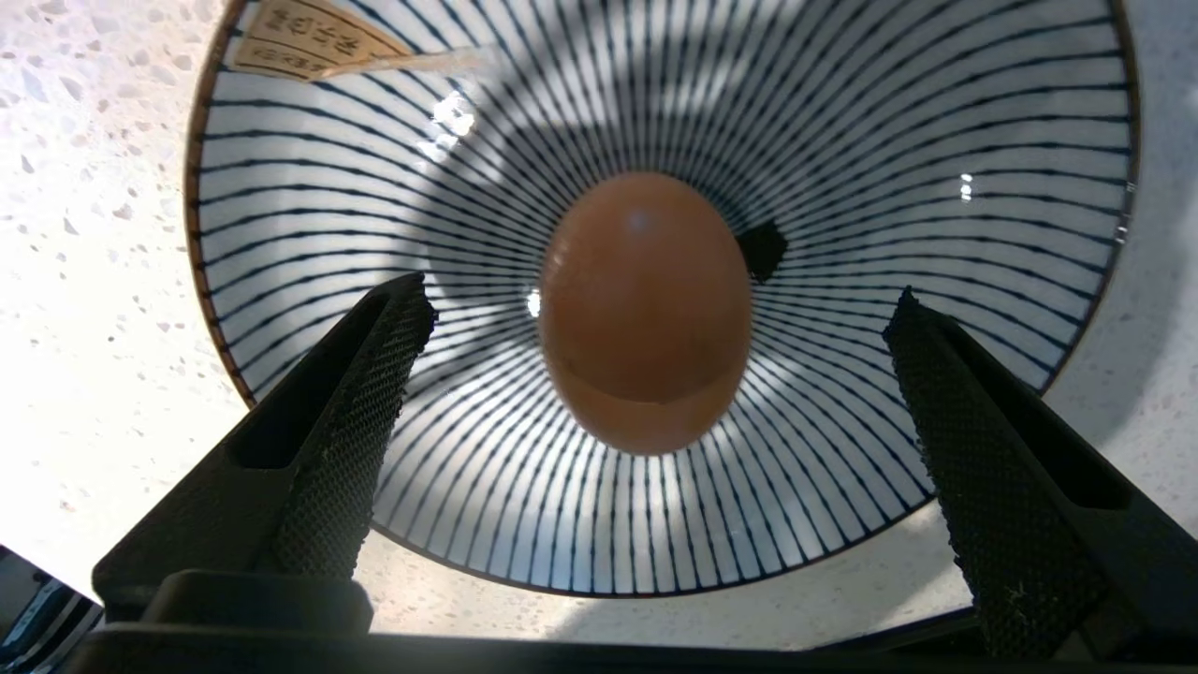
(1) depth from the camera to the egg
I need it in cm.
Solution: around 10.8 centimeters
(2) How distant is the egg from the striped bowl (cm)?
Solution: around 7.3 centimeters
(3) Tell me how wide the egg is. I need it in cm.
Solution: around 4.0 centimeters
